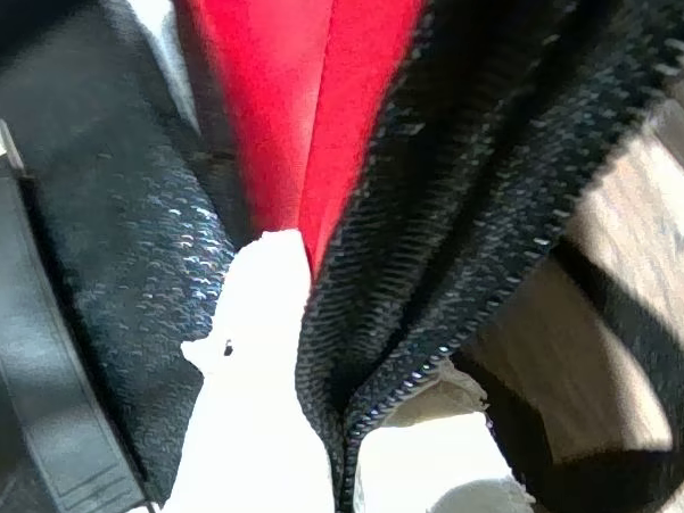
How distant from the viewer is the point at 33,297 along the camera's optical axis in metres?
0.23

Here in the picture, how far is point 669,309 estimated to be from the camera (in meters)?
0.36

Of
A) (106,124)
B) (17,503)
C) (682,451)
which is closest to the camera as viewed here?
(17,503)

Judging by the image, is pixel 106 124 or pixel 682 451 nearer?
pixel 106 124

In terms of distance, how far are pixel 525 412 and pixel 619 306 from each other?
67 mm

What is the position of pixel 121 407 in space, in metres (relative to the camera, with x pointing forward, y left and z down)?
(0.215, 0.067, 0.046)

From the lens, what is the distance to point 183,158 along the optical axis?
0.829 ft

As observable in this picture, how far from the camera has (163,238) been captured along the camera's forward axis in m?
0.24

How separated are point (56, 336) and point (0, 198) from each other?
6.3 cm

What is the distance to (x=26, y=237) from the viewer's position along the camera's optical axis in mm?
240

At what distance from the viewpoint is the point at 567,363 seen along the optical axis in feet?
1.18

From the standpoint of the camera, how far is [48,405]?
214 millimetres

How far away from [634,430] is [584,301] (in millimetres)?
64

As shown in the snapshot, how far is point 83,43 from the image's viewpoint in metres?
0.28

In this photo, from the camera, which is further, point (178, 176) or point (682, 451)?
point (682, 451)

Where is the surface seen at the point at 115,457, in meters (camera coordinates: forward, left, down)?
(0.201, 0.065, 0.058)

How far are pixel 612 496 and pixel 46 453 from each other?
0.25 meters

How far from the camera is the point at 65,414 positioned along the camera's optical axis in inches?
8.29

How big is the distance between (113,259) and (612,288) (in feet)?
0.79

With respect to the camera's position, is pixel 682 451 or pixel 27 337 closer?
pixel 27 337

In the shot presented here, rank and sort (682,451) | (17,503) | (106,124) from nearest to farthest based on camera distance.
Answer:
(17,503) < (106,124) < (682,451)

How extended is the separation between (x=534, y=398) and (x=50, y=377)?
0.23 metres

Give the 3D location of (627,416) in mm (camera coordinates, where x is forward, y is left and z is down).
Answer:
(345, -129, 73)
